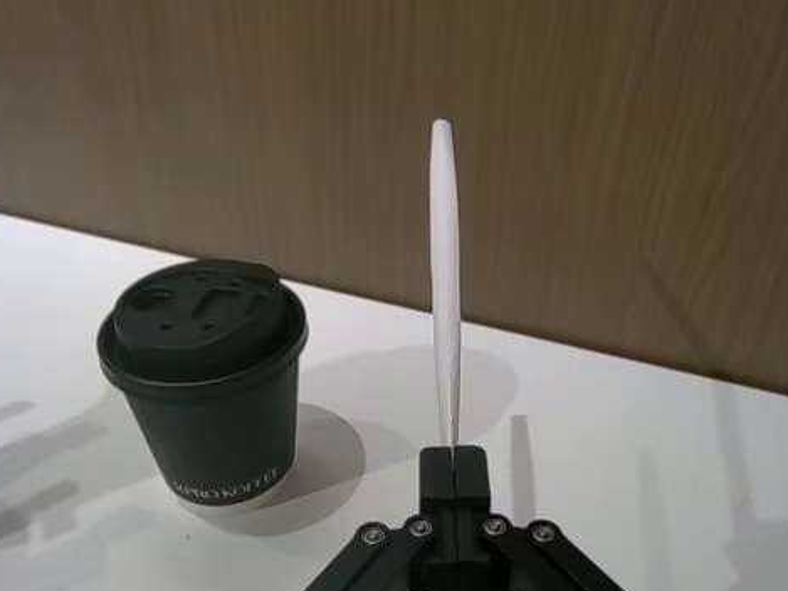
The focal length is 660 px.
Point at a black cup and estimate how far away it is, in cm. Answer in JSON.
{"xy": [202, 339], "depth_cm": 26.1}
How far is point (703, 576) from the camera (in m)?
0.30
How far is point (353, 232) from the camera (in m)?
0.47
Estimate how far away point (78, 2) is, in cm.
44.6
